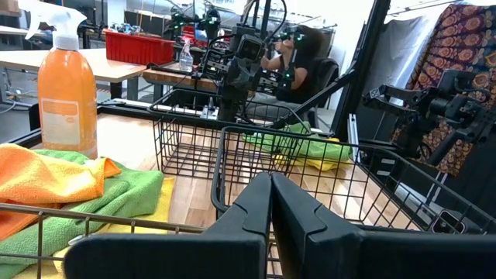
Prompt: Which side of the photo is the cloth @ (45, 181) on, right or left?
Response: Left

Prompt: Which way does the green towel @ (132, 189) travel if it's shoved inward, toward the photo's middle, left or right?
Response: Right

